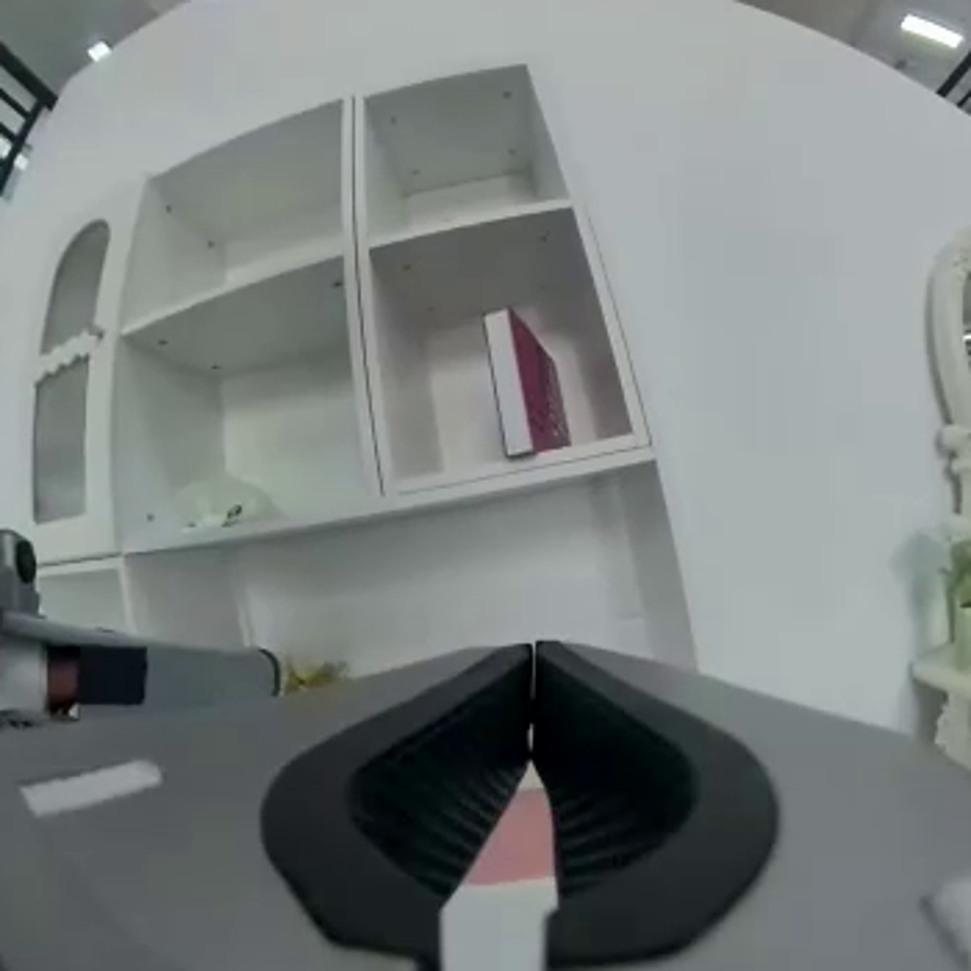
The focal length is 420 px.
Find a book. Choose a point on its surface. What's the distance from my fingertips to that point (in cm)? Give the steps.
Where the fingertips would meet: at (520, 642), depth ≈ 10.7 cm
Book: at (531, 409), depth ≈ 43.6 cm
Forward = object depth - fingertip depth = 43.6 - 10.7 = 32.9 cm
Right of the fingertips ≈ -0.9 cm
Down from the fingertips ≈ -9.0 cm
Straight-line distance = sqrt(forward^2 + right^2 + down^2) = sqrt(32.9^2 + (-0.9)^2 + (-9.0)^2) = 34.1 cm
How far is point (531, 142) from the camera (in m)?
0.631
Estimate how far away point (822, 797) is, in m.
0.041
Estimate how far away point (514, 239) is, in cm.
51.1
